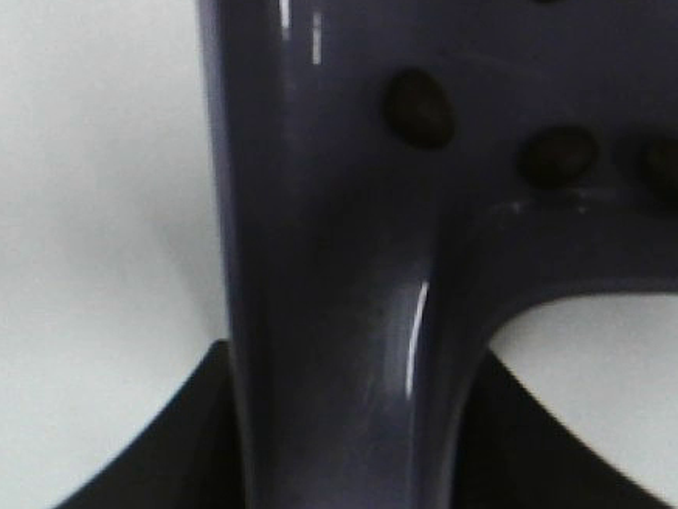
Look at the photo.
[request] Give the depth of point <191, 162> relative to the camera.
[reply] 108 mm.
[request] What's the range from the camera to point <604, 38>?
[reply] 97 mm.
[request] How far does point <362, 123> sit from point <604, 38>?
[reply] 33 mm.
